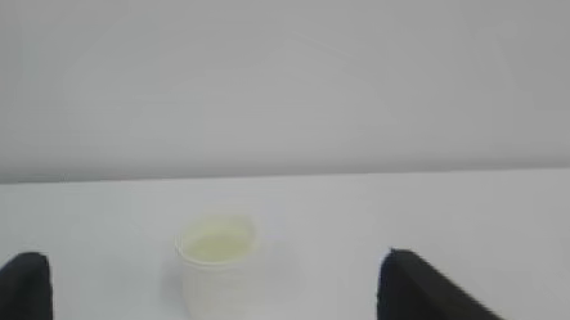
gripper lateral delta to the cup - 0.3 inches to the right
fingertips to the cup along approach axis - 15.2 inches
